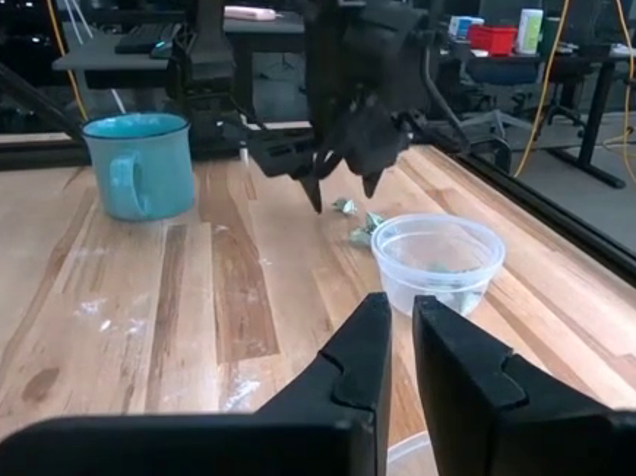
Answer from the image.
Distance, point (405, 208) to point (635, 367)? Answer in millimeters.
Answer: 299
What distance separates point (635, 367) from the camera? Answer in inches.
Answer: 12.5
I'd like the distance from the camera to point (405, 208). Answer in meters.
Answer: 0.559
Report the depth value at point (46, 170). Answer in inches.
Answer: 26.4
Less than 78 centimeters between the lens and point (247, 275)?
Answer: Yep
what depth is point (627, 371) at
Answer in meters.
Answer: 0.313
